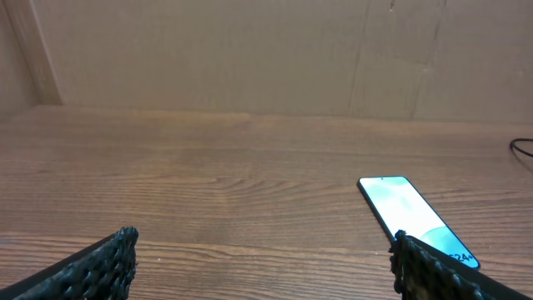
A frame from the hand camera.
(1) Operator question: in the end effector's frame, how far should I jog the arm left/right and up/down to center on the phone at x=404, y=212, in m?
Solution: Right by 0.172 m, down by 0.147 m.
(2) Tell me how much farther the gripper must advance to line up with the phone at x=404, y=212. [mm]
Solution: 199 mm.
